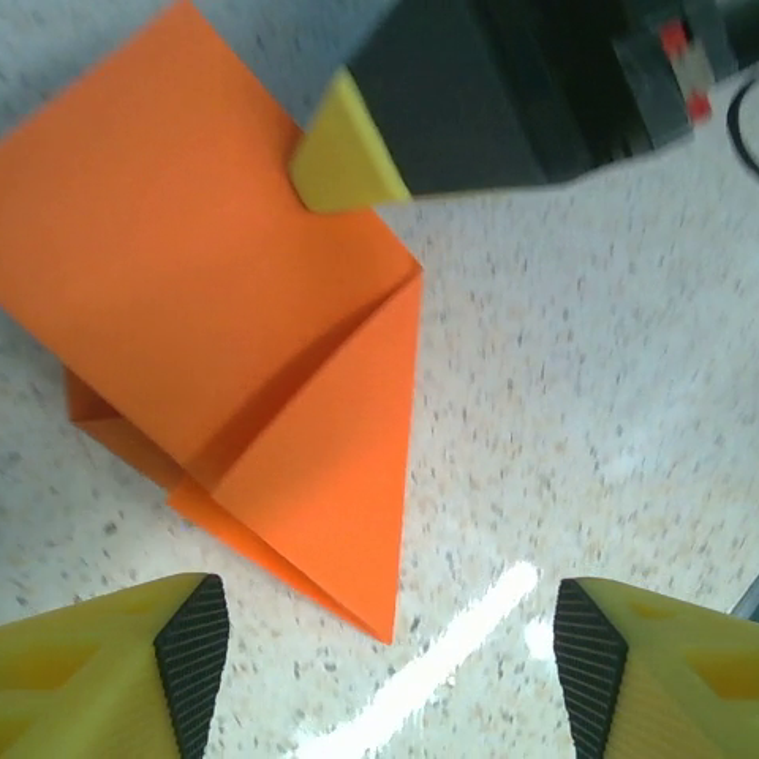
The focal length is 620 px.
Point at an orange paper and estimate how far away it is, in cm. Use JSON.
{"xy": [230, 328], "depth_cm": 16.8}
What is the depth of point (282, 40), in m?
0.257
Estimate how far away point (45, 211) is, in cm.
14.9
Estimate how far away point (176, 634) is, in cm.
7.8
